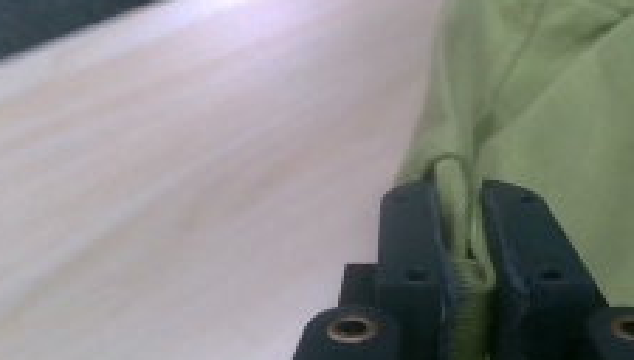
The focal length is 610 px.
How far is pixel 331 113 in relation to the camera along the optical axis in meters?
0.27

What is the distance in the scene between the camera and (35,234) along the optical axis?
0.793 ft

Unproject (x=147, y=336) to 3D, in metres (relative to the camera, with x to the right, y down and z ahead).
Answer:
(-0.058, 0.055, 0.221)

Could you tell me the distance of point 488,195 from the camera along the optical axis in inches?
4.10

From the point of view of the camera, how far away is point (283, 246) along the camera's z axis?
0.24 m

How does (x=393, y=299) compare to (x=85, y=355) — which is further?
(x=85, y=355)

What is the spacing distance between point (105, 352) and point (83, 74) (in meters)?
0.13

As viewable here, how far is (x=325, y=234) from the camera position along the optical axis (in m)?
0.24

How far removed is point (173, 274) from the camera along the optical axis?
9.14 inches

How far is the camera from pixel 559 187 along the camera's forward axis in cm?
17.4

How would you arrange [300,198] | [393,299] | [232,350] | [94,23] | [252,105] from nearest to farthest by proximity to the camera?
[393,299], [232,350], [300,198], [252,105], [94,23]

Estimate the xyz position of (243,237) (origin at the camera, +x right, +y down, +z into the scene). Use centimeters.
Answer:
(-2.7, 2.2, 23.9)

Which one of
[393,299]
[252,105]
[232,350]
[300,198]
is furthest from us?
[252,105]

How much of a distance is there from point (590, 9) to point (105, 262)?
195mm

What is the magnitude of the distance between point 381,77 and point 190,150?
9.0cm

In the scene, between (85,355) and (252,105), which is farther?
(252,105)

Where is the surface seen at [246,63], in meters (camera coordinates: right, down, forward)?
(-0.031, -0.053, 0.282)

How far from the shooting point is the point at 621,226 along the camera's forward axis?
0.601 feet

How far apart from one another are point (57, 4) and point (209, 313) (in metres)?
1.10

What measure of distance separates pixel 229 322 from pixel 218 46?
0.13 m

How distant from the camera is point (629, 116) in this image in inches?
7.24

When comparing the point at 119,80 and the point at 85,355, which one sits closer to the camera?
the point at 85,355

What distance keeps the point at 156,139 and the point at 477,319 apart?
0.20 meters
